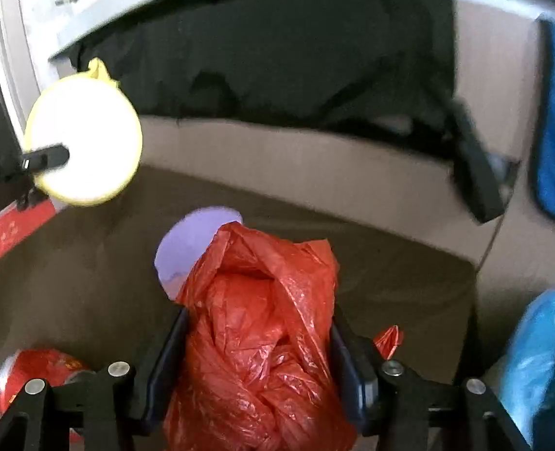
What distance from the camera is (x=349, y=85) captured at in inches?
9.63

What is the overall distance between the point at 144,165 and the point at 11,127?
5.903 ft

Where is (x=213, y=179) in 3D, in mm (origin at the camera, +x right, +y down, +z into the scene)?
(-95, -69, 440)

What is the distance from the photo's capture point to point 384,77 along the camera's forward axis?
0.220m

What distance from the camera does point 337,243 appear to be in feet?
1.013

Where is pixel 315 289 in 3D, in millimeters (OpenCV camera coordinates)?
(13, 21, 100)

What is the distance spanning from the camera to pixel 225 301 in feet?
0.326

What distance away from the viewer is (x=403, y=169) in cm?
26.9

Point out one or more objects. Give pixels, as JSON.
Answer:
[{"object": "purple sponge", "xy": [193, 249]}]

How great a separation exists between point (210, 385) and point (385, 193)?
264mm

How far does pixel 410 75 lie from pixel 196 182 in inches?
13.18

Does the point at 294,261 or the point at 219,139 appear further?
the point at 219,139

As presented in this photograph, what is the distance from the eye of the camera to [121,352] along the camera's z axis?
217mm

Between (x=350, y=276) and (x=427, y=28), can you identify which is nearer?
(x=427, y=28)

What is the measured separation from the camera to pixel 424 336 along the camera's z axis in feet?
0.697

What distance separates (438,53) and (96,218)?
0.464 meters

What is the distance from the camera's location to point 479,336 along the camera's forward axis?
30.3 centimetres

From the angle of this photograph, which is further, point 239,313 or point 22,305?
point 22,305
